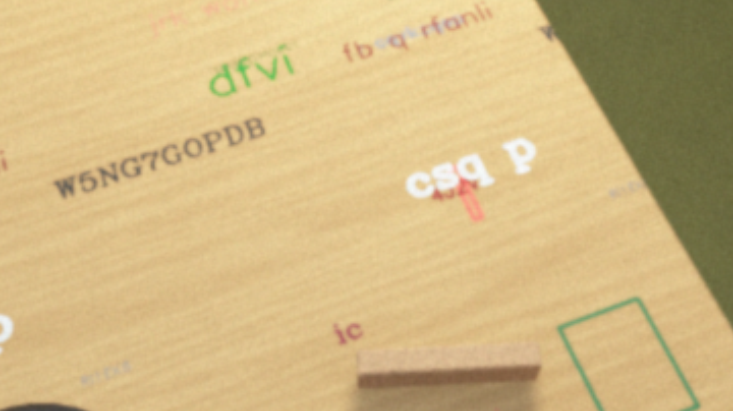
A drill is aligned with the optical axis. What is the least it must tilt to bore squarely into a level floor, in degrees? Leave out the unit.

29

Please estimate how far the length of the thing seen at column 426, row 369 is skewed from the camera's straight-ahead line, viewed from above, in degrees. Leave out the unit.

87

